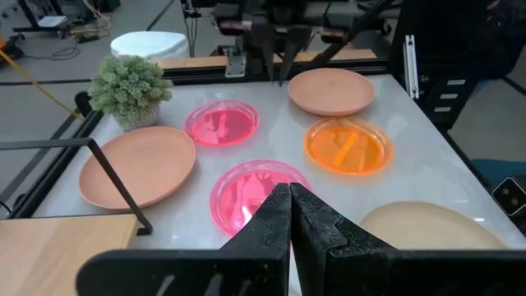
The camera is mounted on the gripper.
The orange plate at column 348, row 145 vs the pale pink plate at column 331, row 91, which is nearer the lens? orange plate
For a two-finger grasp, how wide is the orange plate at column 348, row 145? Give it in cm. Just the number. 15.8
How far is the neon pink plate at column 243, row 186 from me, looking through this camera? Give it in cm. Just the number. 44.6
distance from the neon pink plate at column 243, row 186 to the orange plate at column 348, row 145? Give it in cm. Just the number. 21.5
